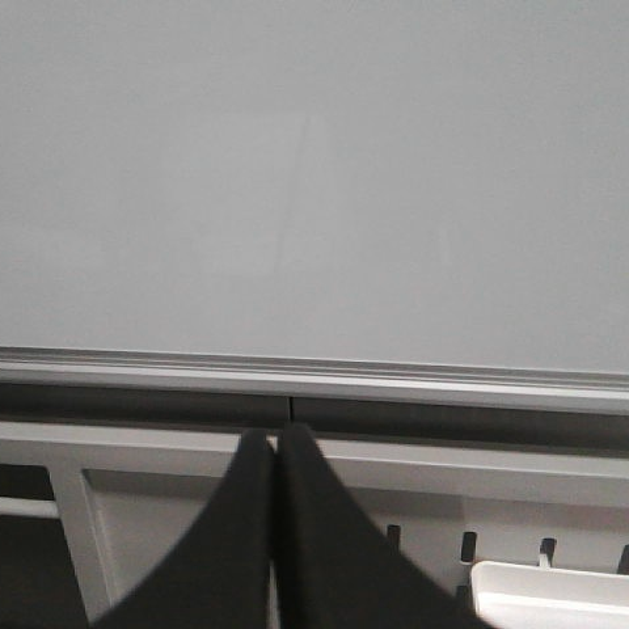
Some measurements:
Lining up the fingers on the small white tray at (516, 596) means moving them 0.129 meters right and 0.199 meters down.
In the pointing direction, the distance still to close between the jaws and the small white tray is 0.168 meters.
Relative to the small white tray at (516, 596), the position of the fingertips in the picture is higher.
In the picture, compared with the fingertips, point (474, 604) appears lower.
